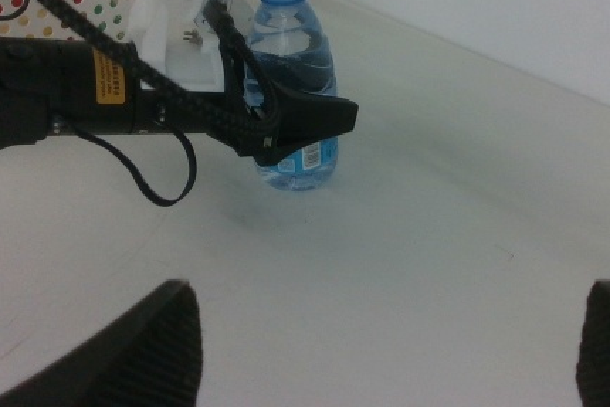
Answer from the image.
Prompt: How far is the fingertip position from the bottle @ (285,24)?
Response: 30.1 cm

